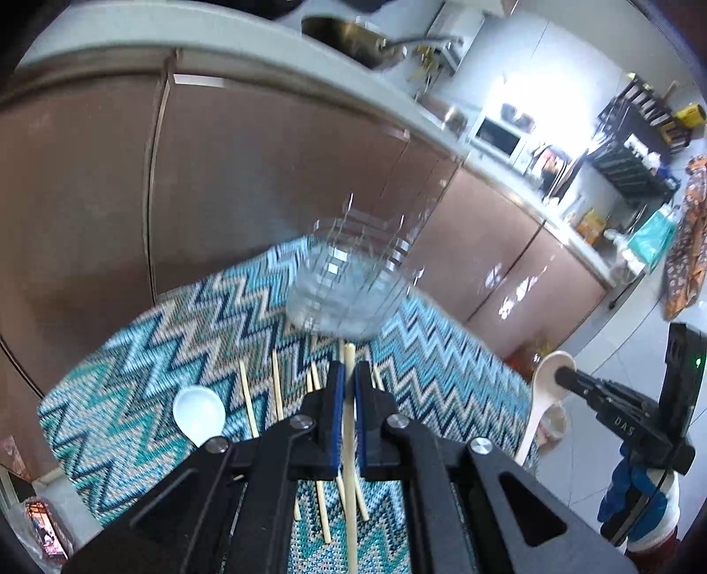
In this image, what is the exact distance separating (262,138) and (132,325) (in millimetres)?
279

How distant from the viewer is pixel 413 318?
0.486 meters

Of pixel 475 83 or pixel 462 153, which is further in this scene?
pixel 475 83

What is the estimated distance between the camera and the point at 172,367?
237 mm

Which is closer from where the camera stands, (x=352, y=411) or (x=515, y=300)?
(x=352, y=411)

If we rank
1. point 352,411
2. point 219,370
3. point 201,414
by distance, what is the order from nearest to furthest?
1. point 352,411
2. point 201,414
3. point 219,370

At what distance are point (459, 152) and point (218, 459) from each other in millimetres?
1115

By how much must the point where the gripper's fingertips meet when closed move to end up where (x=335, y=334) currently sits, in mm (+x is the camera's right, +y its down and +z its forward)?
(-19, 16, 233)

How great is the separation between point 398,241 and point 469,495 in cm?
106.2

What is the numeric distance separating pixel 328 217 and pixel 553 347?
119.6cm

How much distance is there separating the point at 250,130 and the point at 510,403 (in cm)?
59.9

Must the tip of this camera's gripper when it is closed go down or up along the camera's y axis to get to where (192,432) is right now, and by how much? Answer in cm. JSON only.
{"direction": "down", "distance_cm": 8.7}

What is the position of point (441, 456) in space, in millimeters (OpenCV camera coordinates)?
(26, 46, 65)

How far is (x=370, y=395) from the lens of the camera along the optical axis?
94 mm

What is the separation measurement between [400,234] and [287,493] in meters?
1.043

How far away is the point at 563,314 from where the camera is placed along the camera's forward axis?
0.953m

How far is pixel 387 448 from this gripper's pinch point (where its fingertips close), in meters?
0.061

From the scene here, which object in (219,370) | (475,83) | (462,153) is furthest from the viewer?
(475,83)

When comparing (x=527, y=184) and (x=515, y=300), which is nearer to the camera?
(x=515, y=300)

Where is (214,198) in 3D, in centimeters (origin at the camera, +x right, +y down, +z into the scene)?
(-17.4, -12.6, 30.2)

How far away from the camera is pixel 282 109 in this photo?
0.278 metres

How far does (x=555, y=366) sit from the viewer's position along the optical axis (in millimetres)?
196

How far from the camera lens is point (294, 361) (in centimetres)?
31.7

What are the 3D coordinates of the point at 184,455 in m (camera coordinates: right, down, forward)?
(-0.149, 0.142, 0.180)

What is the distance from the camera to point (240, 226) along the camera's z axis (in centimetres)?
37.7

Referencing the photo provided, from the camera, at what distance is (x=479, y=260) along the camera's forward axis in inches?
44.42

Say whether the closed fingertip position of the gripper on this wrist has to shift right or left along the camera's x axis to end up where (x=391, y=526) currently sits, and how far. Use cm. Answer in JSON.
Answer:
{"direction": "right", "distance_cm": 4.3}
